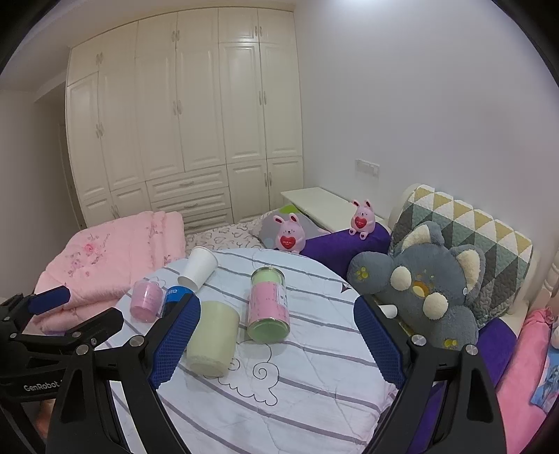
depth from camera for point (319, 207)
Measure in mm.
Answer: 1509 mm
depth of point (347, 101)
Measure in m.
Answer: 1.273 m
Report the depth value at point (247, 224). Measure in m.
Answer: 1.729 m
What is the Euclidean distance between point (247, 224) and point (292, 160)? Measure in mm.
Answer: 889 mm
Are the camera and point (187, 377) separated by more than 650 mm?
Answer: No
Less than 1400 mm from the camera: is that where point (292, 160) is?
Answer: No
